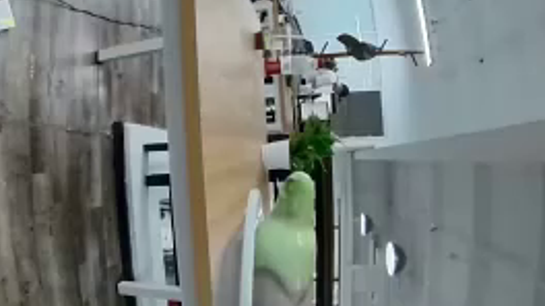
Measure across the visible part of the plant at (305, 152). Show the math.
True span ≈ 17.8 cm
Opposite edges: (291, 167), (329, 129)
Span in the image = √((329 - 291)² + (167 - 129)²) = 54 px
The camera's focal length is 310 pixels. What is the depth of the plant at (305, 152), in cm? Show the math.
Distance from the camera = focal length · true span / span in the image = 310 · 17.8 / 54 = 102.2 cm
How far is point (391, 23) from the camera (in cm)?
500.3
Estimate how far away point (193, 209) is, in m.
0.482
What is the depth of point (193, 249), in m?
0.489
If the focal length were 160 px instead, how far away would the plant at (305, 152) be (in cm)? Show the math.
Distance from the camera = focal length · true span / span in the image = 160 · 17.8 / 54 = 52.7 cm
